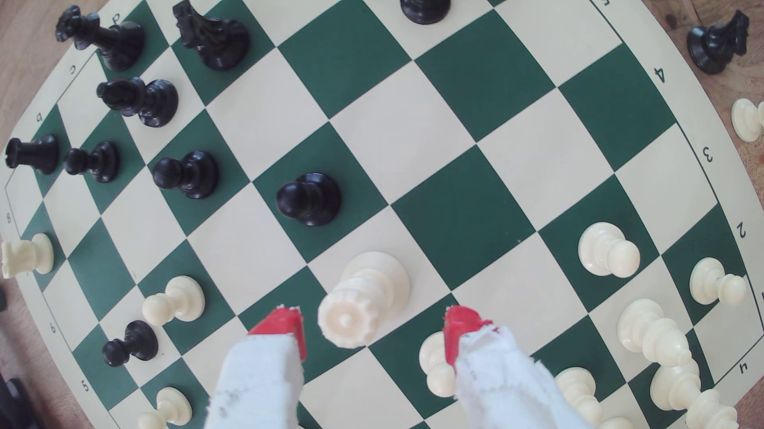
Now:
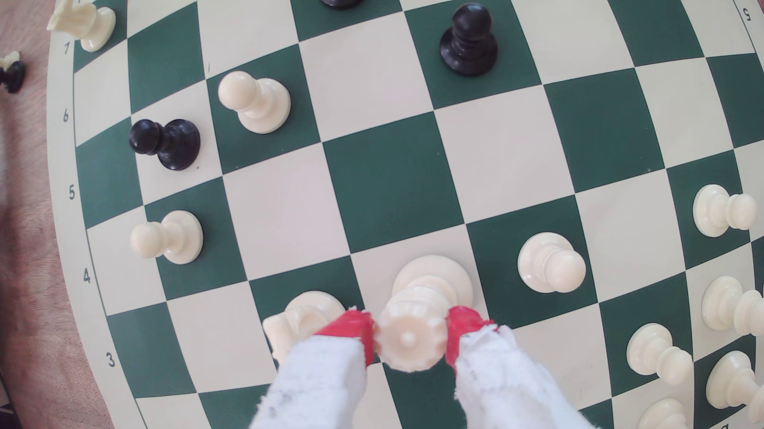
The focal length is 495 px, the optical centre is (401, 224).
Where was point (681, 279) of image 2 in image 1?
[586, 322]
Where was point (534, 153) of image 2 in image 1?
[402, 270]
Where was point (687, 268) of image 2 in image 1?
[589, 311]
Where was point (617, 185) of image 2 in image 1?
[489, 268]
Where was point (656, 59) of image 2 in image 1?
[500, 122]
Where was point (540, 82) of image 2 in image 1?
[387, 204]
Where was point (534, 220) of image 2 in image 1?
[422, 325]
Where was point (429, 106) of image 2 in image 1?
[302, 261]
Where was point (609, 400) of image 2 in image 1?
out of view
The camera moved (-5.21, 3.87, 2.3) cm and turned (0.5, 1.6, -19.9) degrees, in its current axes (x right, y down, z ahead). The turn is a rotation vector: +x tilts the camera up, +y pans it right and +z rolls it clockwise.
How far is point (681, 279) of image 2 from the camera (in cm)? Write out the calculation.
In image 1: (586, 322)
Lens distortion: too large to triangulate
Estimated depth ≈ 14.6 cm
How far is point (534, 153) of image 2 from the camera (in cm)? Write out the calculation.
In image 1: (402, 270)
Lens distortion: small
Without the rotation = (402, 270) rotated by (-0.5, -1.6, 19.9) degrees = (372, 270)
Parallax in x = 372 - 534 = -162 px
Pixels from centre = 372 - 401 = -29 px
Depth = (focal length × move right - pixels from centre × move ahead) / parallax = (495 × (-5.21) - (-29) × 2.3) / (-162) = (-2578.95 - (-66.7)) / (-162) = -2512.25 / (-162) = 15.5 cm
